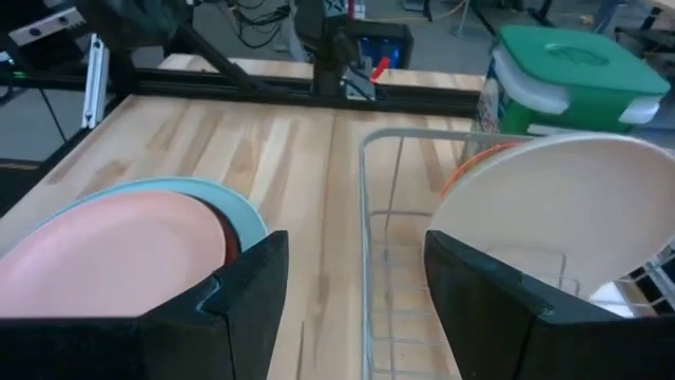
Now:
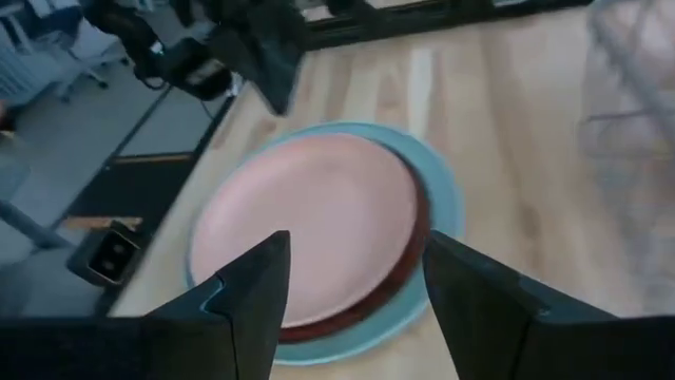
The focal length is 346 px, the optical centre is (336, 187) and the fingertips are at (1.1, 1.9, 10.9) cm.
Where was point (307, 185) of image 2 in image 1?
[139, 238]
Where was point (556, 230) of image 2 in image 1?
[341, 298]
